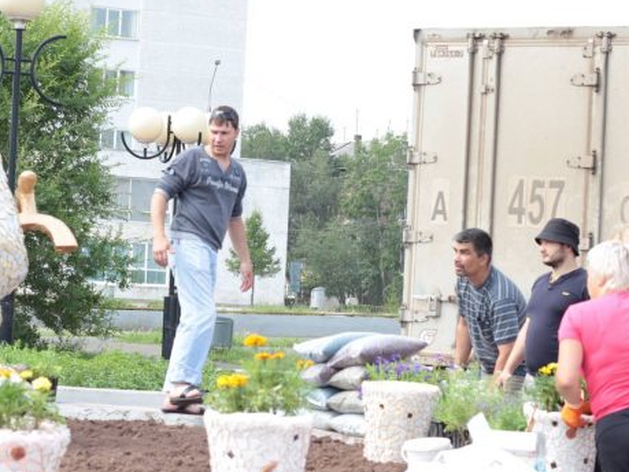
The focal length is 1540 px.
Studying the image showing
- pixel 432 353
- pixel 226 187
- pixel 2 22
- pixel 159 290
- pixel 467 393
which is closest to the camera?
pixel 467 393

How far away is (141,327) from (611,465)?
35.2 meters

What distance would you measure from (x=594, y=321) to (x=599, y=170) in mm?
6145

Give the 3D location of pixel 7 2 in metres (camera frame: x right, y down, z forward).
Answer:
(-3.07, -2.34, 15.39)

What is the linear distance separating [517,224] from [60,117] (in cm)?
1015

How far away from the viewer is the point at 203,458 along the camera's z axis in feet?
26.7

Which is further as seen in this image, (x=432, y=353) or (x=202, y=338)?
(x=432, y=353)

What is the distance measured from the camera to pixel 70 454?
7.91 metres

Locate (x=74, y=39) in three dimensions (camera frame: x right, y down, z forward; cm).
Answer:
(-340, -279, 2180)

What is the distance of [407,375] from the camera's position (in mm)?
9164

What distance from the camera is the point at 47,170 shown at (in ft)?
69.6

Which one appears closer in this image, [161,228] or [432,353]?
[161,228]

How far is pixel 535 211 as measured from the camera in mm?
13032

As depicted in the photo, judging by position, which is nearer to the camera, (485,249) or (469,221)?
(485,249)

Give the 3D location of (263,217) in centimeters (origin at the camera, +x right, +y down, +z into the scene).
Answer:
(-231, -84, 7041)

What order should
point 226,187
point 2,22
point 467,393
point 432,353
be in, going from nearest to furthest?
point 467,393
point 226,187
point 432,353
point 2,22

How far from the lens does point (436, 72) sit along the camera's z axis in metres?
13.4

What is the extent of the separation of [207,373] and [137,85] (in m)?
49.6

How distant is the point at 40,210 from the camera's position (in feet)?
67.2

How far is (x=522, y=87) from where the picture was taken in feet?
43.1

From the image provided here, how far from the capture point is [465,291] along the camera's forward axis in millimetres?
9635

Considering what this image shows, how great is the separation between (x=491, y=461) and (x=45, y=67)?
15.4 metres

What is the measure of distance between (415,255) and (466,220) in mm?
530
